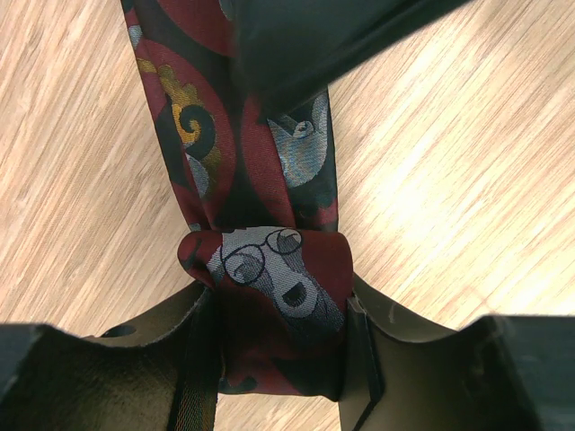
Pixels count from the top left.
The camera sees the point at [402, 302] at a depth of 154mm.
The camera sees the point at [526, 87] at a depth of 129mm.
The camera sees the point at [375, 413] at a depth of 71mm.
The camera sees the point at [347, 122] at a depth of 136mm.
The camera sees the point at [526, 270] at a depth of 148mm.
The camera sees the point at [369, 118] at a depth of 136mm.
